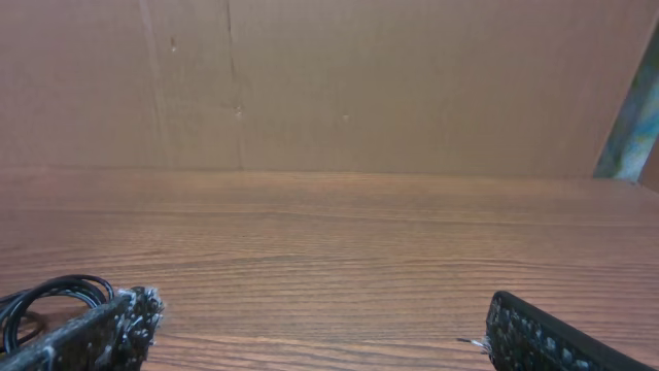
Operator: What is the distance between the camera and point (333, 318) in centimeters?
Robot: ~32.1 centimeters.
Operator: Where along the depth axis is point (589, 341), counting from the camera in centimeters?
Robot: ~6.5 centimeters.
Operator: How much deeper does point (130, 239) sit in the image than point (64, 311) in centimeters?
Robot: ~11.2 centimeters.
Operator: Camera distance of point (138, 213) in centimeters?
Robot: ~49.3 centimeters.
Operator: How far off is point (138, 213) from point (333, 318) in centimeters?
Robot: ~34.4 centimeters.
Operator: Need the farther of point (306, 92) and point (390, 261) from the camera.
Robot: Point (306, 92).
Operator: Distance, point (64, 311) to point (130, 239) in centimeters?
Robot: ~12.4 centimeters.
